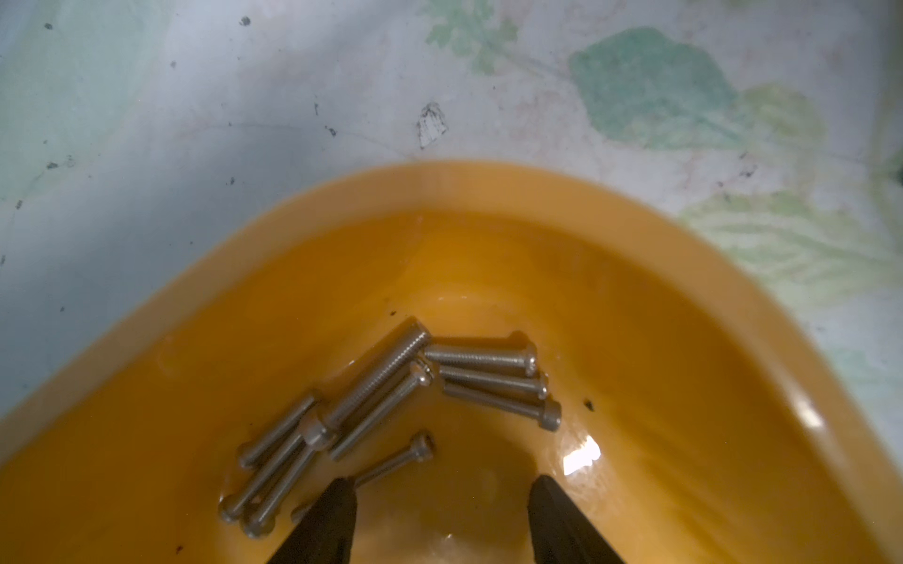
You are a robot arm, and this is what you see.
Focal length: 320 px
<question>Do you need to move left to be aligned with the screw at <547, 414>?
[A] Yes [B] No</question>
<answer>[B] No</answer>
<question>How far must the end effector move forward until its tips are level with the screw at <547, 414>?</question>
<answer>6 mm.</answer>
